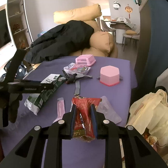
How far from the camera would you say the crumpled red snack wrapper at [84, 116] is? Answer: around 10.4 cm
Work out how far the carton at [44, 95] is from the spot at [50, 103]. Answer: around 2.8 cm
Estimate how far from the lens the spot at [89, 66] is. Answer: around 33.2 cm
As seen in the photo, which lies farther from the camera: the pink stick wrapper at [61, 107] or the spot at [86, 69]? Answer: the spot at [86, 69]
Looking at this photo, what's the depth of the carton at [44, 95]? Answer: around 21.2 cm
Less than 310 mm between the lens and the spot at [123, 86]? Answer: yes
